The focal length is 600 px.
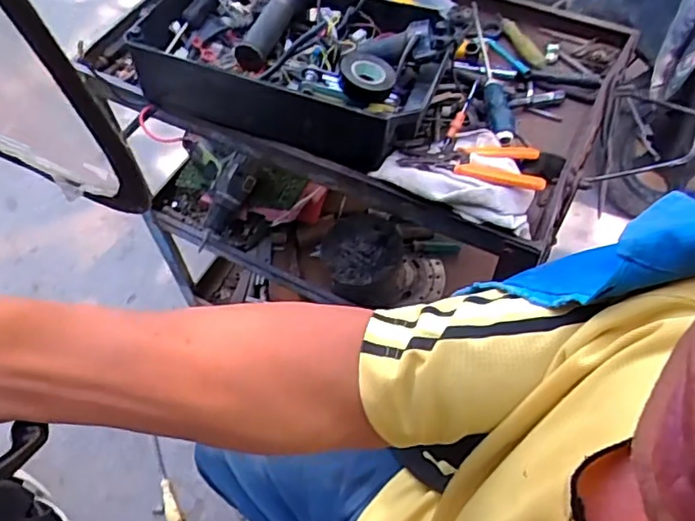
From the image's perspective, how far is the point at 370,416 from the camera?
1.248ft

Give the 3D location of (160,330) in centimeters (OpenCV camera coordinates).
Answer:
(-10.1, 3.8, 32.2)

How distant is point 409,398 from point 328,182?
36.7cm

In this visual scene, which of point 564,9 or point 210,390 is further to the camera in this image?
point 564,9

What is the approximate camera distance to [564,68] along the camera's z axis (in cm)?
78.4

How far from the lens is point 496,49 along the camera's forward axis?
0.81 metres

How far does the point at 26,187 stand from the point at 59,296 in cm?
26.6

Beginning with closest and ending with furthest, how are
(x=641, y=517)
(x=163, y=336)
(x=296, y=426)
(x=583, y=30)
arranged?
1. (x=641, y=517)
2. (x=163, y=336)
3. (x=296, y=426)
4. (x=583, y=30)

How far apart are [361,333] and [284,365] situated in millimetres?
57

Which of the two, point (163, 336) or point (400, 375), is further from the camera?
point (400, 375)

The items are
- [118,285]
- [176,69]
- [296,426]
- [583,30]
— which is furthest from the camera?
[118,285]

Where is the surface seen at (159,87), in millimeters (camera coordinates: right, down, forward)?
(-218, -201, 693)

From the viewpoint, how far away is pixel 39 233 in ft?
4.65

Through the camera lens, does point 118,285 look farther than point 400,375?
Yes

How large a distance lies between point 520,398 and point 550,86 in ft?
1.83

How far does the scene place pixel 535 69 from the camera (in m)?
0.78

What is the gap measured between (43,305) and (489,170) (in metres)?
0.45

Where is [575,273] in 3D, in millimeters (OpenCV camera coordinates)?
(125, 7, 328)

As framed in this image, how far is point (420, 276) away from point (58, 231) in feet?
3.01

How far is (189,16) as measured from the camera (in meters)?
0.73

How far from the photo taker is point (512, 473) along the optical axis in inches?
12.54

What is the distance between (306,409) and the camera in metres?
0.36

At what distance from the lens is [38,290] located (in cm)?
142.2
